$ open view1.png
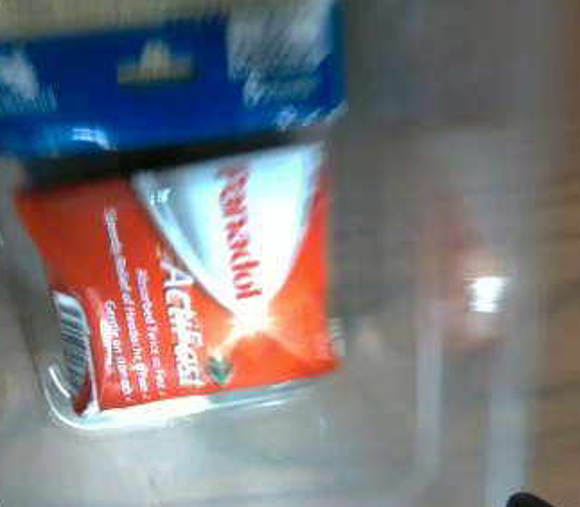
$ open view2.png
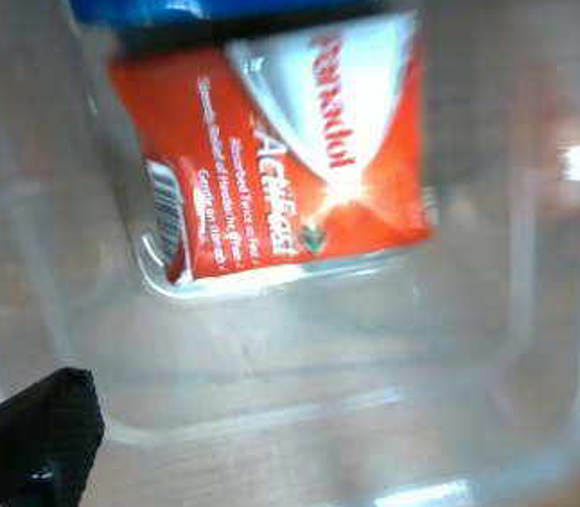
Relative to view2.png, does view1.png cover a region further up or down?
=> up
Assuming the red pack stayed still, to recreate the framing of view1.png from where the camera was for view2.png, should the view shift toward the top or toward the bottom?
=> toward the top
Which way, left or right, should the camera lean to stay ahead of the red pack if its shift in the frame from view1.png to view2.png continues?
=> right
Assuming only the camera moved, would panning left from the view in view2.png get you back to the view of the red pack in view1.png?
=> no
